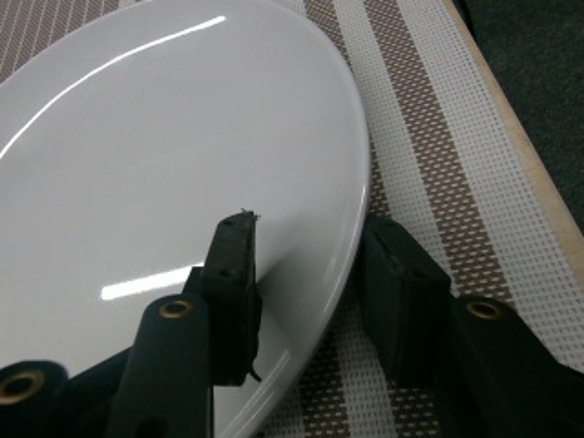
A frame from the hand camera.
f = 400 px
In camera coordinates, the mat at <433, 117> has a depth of 13 cm.
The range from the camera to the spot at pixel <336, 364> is 11 cm.
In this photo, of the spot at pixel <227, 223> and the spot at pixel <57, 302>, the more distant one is the spot at pixel <57, 302>.
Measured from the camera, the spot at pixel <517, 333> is 6 cm away.
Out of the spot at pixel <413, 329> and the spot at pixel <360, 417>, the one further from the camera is the spot at pixel <360, 417>.
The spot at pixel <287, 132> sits 12 cm from the camera.
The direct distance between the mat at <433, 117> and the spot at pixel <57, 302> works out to 14 cm.
